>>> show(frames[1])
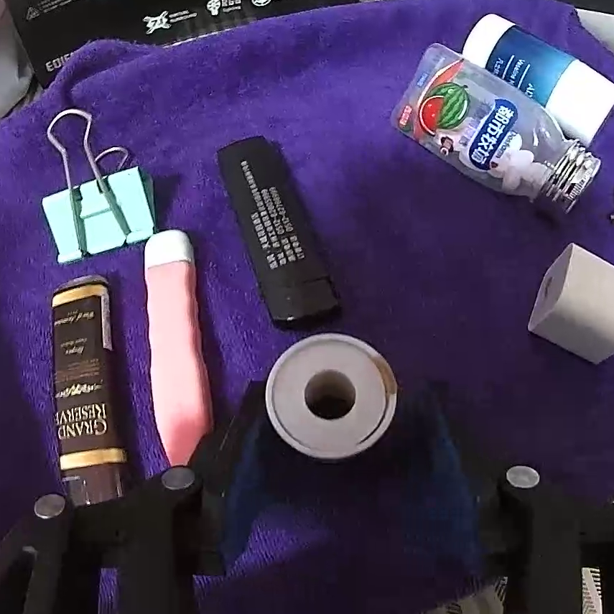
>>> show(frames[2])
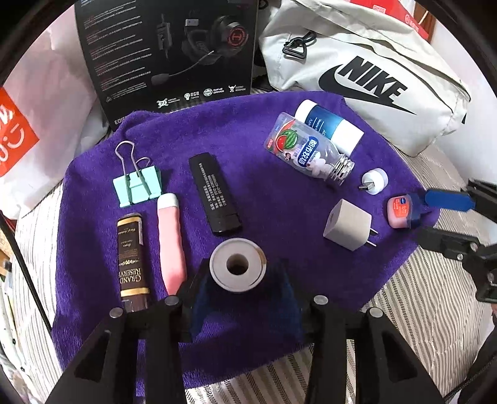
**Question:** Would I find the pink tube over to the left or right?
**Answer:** left

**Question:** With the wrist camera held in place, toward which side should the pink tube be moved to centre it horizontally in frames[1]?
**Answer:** right

